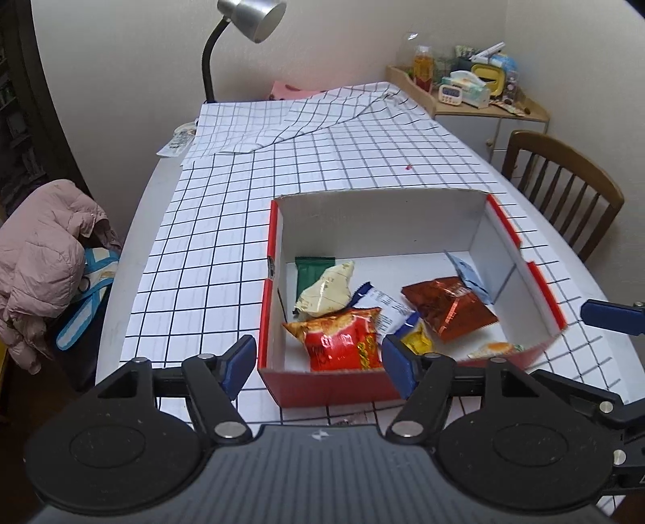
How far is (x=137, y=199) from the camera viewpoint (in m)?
1.083

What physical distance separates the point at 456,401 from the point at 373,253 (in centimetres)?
22.8

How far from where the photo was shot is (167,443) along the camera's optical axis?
0.051 m

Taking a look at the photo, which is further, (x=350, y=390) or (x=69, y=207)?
(x=69, y=207)

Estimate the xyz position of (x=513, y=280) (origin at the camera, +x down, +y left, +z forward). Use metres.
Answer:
(0.014, -0.228, 0.302)

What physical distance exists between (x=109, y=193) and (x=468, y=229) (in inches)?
51.00

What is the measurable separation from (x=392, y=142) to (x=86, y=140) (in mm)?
1106

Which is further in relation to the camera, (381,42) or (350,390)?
(381,42)

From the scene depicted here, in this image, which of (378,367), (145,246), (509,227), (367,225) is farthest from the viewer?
(145,246)

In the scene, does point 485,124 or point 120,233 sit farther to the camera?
point 120,233

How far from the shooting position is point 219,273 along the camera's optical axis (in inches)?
16.52

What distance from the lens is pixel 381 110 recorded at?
79.0cm

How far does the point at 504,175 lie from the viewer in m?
0.873

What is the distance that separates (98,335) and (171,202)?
1.650ft

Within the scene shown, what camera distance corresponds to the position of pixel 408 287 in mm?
357

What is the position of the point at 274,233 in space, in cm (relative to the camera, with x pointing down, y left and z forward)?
(-3.7, 4.7, 31.2)

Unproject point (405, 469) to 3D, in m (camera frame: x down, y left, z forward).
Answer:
(0.039, -0.017, 0.047)

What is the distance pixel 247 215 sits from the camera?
0.505 metres

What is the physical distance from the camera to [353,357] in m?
0.262

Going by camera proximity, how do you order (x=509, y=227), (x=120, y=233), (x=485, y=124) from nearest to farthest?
(x=509, y=227) < (x=485, y=124) < (x=120, y=233)

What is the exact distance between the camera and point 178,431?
5.5 centimetres

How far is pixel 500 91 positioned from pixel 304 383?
127.8 centimetres

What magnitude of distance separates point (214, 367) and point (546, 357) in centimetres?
39.2
